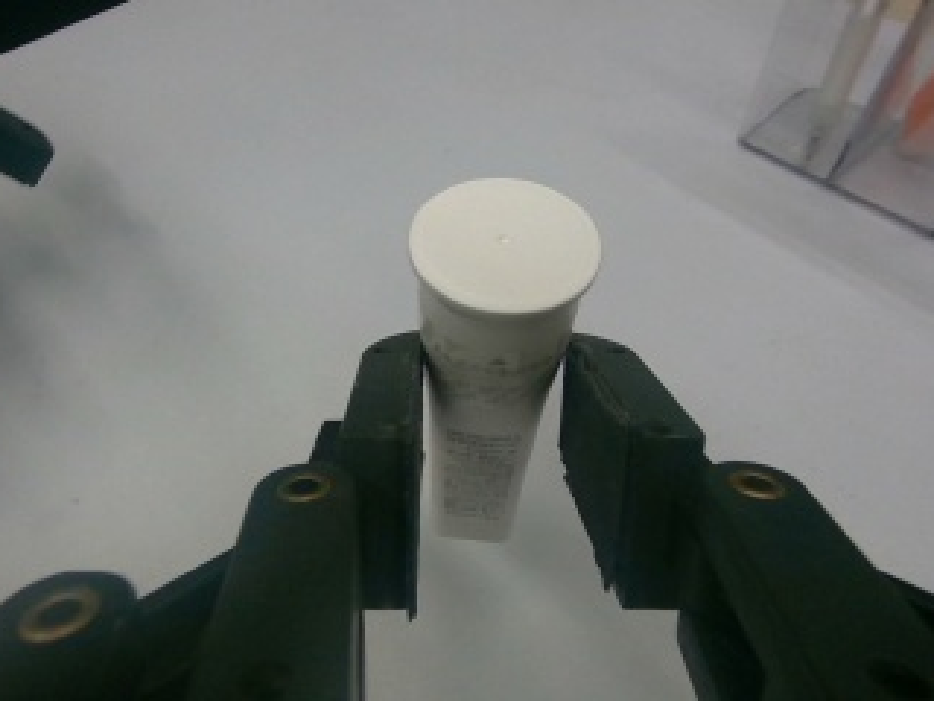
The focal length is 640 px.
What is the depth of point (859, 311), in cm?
21.9
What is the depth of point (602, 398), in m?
0.083
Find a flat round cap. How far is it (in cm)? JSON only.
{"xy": [503, 243], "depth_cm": 8.3}
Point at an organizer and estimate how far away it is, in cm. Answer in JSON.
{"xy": [917, 132], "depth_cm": 22.0}
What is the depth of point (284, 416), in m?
0.211
